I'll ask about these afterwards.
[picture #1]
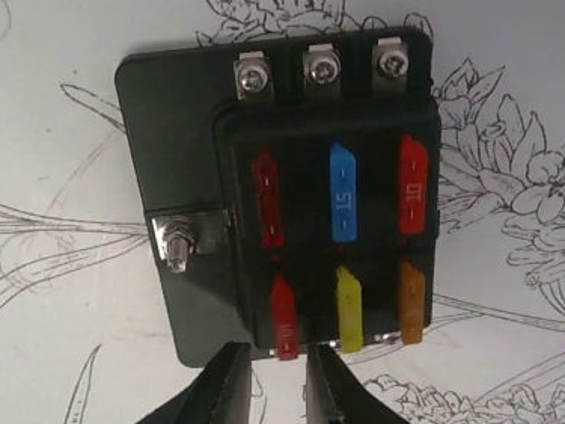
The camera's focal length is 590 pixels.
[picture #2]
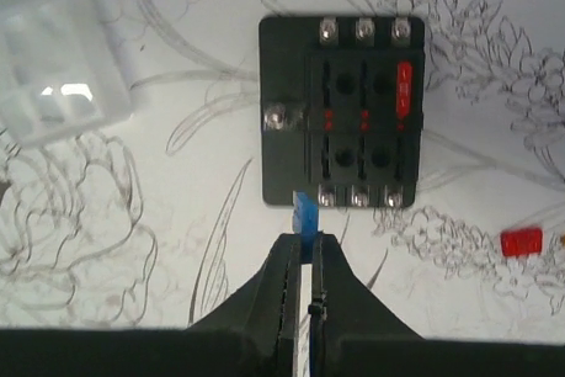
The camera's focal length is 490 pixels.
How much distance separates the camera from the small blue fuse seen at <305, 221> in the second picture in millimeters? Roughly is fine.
Looks like 138 mm.
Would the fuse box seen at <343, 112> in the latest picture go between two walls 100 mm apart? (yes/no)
yes
